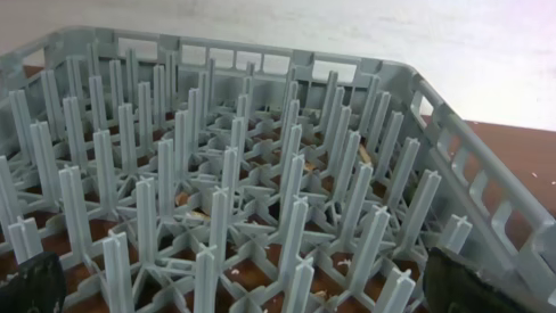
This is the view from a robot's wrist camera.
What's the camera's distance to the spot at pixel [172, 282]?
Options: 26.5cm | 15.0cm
26.5cm
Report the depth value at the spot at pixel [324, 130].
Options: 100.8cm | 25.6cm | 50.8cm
50.8cm
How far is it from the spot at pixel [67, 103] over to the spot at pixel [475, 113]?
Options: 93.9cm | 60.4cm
60.4cm
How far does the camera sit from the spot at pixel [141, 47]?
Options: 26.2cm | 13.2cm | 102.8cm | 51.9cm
51.9cm
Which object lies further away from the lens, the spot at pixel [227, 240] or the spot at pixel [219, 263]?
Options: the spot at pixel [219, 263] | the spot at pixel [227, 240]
the spot at pixel [227, 240]
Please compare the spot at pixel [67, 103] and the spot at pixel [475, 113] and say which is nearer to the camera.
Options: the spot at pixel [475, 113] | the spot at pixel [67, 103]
the spot at pixel [67, 103]
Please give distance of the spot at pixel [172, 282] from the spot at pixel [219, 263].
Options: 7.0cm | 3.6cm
3.6cm
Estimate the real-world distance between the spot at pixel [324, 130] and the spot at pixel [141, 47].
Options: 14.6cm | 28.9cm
28.9cm
